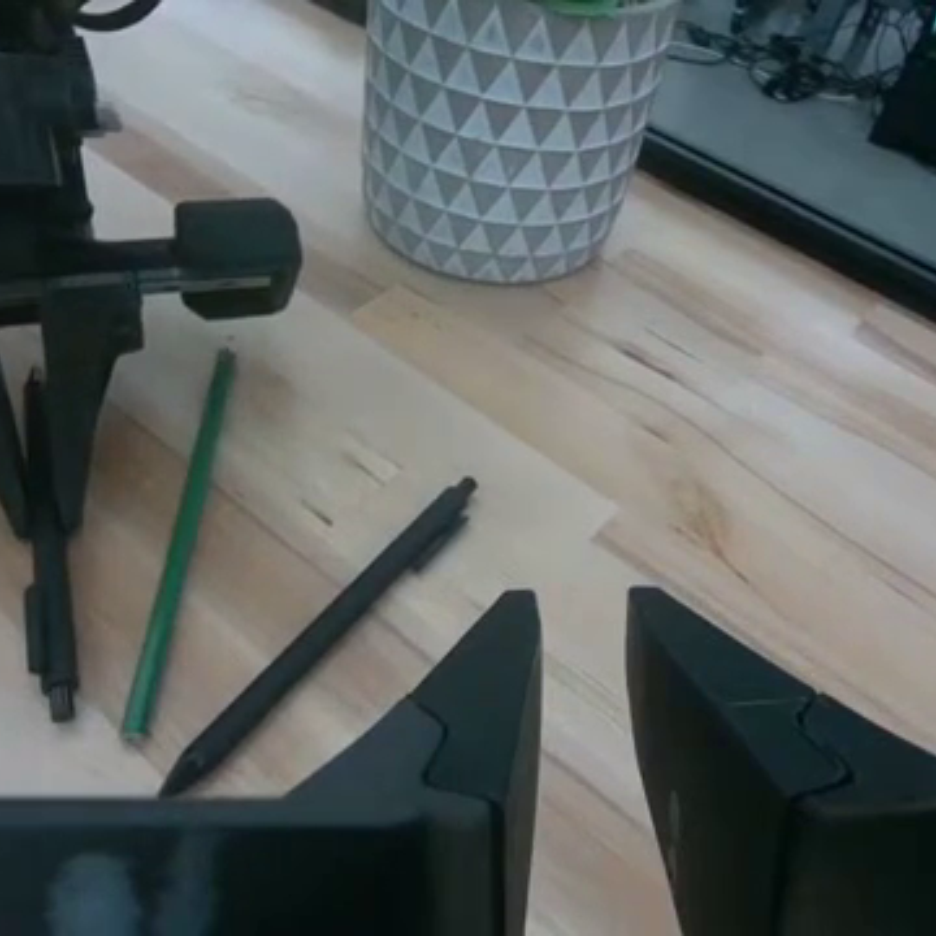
* **side offset the black pen at column 50, row 638:** left by 14.4 cm
* **Fingers up or down in cam image for the black pen at column 50, row 638:** down
* **gap fingertips the green pencil:** 19.7 cm
